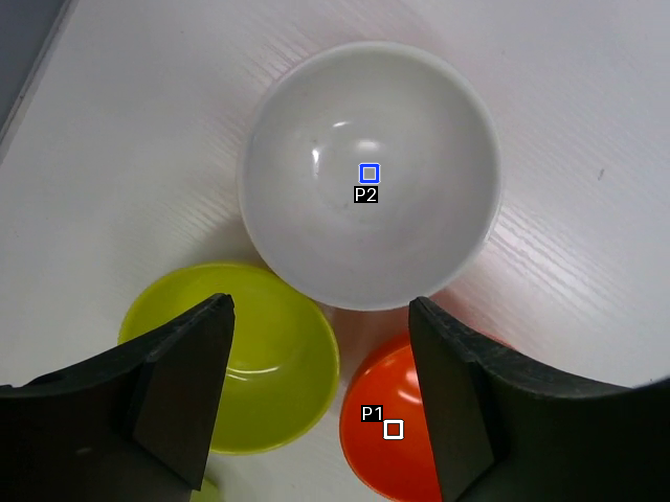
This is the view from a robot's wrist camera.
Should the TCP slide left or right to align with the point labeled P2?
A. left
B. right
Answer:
B
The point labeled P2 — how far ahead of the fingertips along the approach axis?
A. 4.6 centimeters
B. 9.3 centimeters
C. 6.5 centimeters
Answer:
B
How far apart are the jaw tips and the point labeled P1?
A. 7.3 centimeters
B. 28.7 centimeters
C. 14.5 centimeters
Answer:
C
